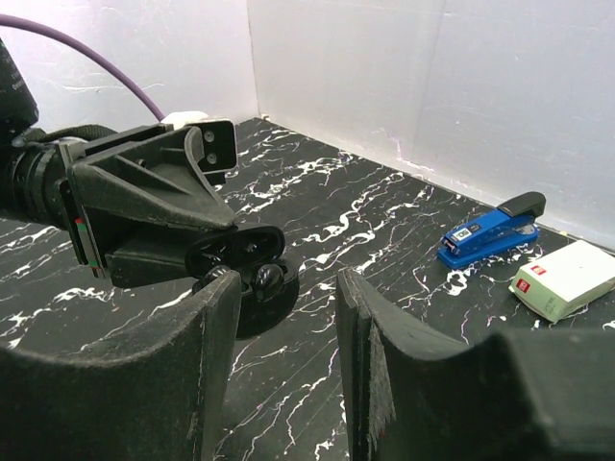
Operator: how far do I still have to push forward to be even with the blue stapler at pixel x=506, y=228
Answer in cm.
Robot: Approximately 21.5 cm
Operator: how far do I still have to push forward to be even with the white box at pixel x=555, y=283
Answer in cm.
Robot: Approximately 11.6 cm
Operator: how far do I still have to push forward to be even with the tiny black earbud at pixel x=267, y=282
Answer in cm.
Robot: Approximately 0.7 cm
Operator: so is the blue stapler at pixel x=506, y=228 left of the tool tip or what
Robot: No
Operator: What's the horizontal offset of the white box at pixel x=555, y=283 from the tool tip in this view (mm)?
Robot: 261 mm to the right
